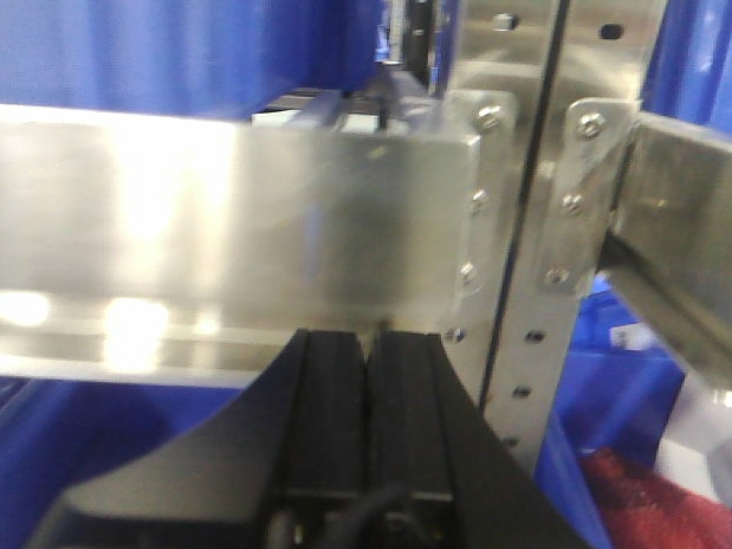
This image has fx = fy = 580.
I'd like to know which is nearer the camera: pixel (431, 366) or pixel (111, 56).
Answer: Pixel (431, 366).
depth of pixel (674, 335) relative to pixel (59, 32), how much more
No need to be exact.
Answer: 98 millimetres.
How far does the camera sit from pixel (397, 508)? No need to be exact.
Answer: 73 millimetres.
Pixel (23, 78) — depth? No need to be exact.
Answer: 214 millimetres.
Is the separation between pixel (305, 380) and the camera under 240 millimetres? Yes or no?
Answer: Yes.
